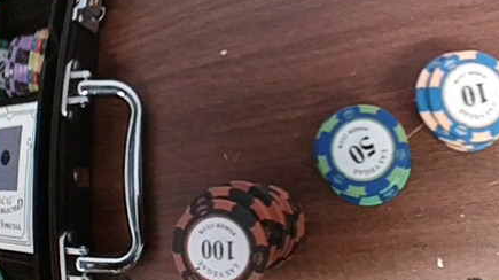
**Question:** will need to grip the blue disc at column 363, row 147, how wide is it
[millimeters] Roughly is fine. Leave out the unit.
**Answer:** 41

